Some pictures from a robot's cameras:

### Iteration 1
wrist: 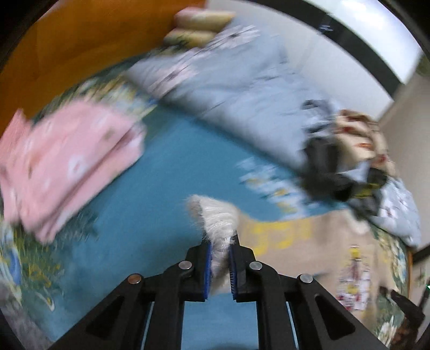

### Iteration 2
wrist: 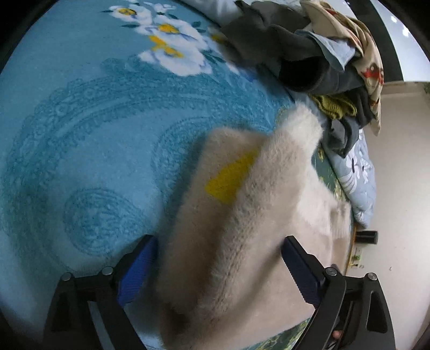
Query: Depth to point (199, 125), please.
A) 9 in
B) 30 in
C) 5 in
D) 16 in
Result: C
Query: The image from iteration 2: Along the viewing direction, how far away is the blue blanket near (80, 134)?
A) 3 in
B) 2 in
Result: A
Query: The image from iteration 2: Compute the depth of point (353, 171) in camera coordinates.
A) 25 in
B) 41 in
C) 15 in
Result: C
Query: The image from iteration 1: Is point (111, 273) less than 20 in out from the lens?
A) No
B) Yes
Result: B
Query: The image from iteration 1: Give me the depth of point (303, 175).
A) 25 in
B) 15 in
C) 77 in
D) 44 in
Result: B
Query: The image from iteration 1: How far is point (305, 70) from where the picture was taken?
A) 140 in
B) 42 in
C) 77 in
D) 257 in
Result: B
